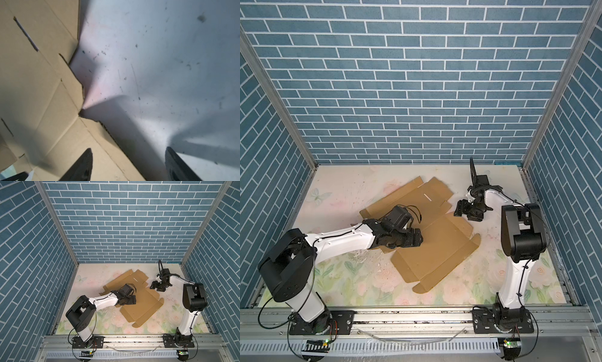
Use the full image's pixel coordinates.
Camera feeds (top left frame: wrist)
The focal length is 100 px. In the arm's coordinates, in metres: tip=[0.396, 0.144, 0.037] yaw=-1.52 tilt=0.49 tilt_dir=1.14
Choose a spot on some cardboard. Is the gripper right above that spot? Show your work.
Cardboard: pixel (27, 78)
Spot straight below the gripper: (134, 138)
Offset right in the image ≈ -0.193 m
Offset up in the image ≈ 0.055 m
Image right, in the arm's axes = (cos(yaw), sin(yaw)) = (cos(-1.52), sin(-1.52)) = (0.051, -0.999)
Image up, in the arm's axes = (-sin(yaw), cos(yaw)) = (0.999, 0.051)
Move = offset right * image right + offset up * image up = -0.193 * (0.051, -0.999) + 0.055 * (0.999, 0.051) = (0.045, 0.196) m
Target = tip + move = (0.396, 0.144) + (0.045, 0.196) = (0.441, 0.340) m
Distance to move = sqrt(0.045^2 + 0.196^2) = 0.201 m
Lined up (within 0.02 m)? 0.201 >= 0.02, so no
